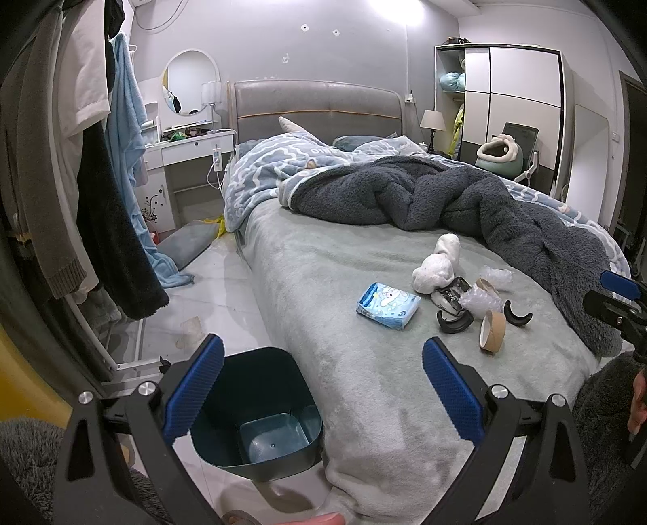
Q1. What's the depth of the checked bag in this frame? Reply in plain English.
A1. I don't see the checked bag anywhere in the frame.

Q2. How far from the camera would you say the spot at pixel (206, 377) is? Reply in plain English.
A2. The photo places the spot at pixel (206, 377) at a depth of 87 mm.

Q3. Give a pixel on a white dressing table, and its distance along the optical axis in mm.
A3. (182, 150), 1246 mm

